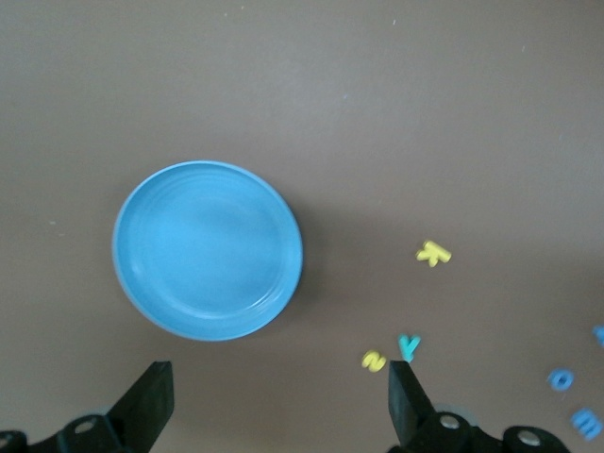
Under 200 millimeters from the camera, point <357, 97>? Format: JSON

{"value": false}

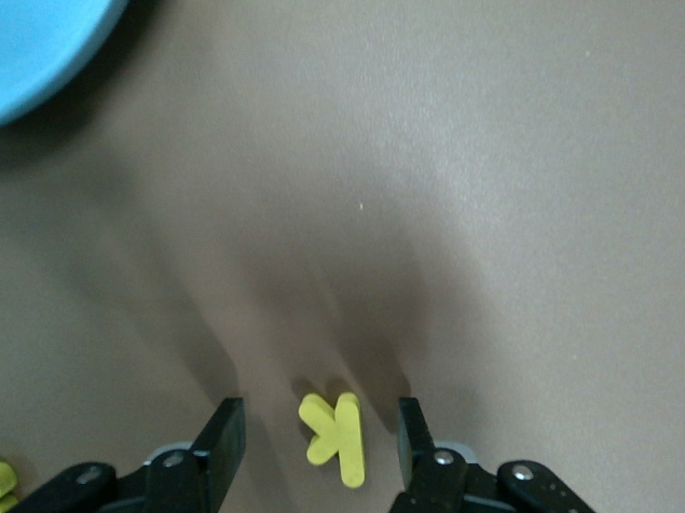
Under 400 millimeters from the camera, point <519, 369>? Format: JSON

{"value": true}

